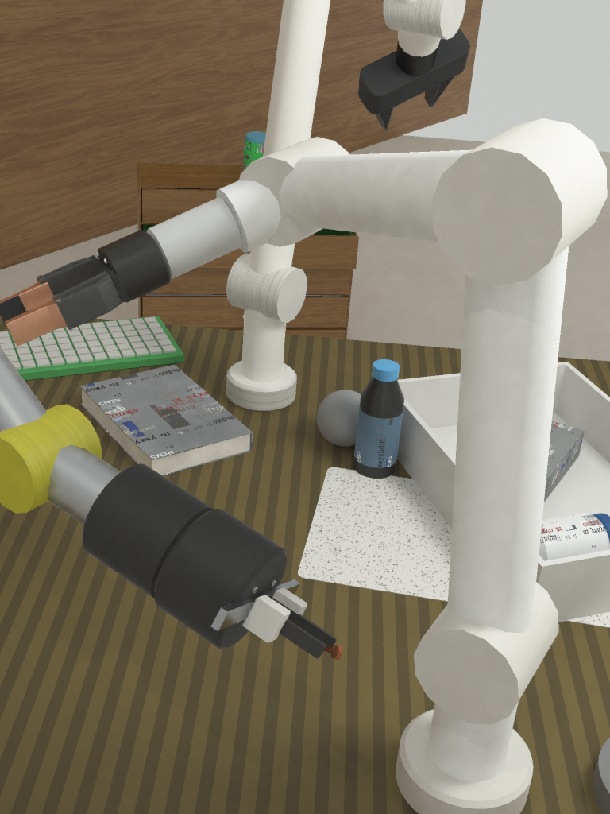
Q1. I'm trying to tell which is farther from the camera, the book @ (165, 420) or the spot at pixel (229, 70).
Options: the book @ (165, 420) | the spot at pixel (229, 70)
A1. the spot at pixel (229, 70)

Q2. How much distance lies between the book @ (165, 420) and the bottle @ (380, 422), point to point?
Options: 44.0 cm | 26.3 cm | 15.7 cm | 9.4 cm
A2. 26.3 cm

Q3. If I'm looking through this camera, how far away is the ball @ (339, 417)?
Options: 130.8 cm | 15.5 cm | 64.3 cm | 31.6 cm
A3. 130.8 cm

Q4. Checking: how far is the bottle @ (380, 422) from my camera right now?
Options: 125.3 cm | 237.9 cm | 857.5 cm | 451.6 cm
A4. 125.3 cm

Q5. How far from the camera would you say the spot at pixel (341, 722) is?
Options: 94.7 cm | 191.4 cm
A5. 94.7 cm

Q6. From the camera's point of view, which is nearer: the spot at pixel (603, 509) or the spot at pixel (442, 679)?
Options: the spot at pixel (442, 679) | the spot at pixel (603, 509)
A6. the spot at pixel (442, 679)

Q7. Between the ball @ (339, 417) and the spot at pixel (603, 509), how far is it?
Options: 10.5 cm | 18.4 cm | 56.3 cm | 32.2 cm
A7. 32.2 cm

Q8. Give the depth of the spot at pixel (24, 702) relative to the camera.
Options: 205.4 cm | 94.2 cm
A8. 94.2 cm

